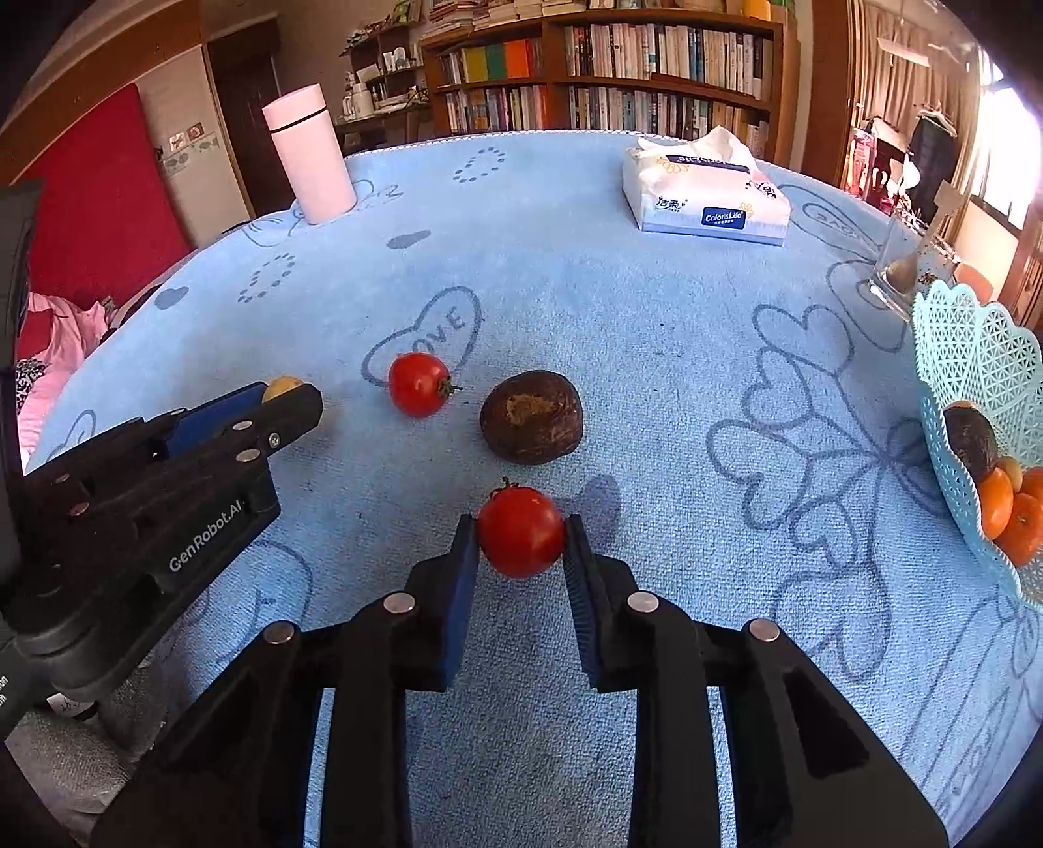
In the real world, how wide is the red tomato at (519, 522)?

Approximately 2.4 centimetres.

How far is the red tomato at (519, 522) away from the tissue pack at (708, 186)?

Estimated: 27.1 centimetres.

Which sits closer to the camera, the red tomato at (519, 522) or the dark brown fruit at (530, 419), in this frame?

Looks like the red tomato.

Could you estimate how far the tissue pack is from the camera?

Approximately 22.8 centimetres.

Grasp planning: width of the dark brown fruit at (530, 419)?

Best guess: 3.9 centimetres.

